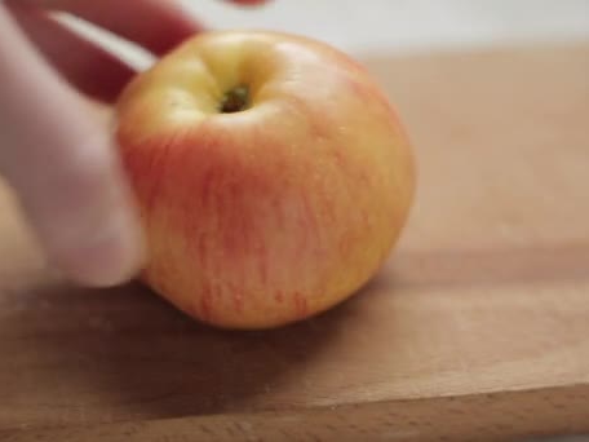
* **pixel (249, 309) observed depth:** 35.1 cm.
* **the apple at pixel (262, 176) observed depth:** 33.7 cm.
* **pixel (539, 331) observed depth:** 37.4 cm.
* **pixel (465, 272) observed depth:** 39.2 cm.
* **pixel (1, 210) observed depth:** 41.6 cm.
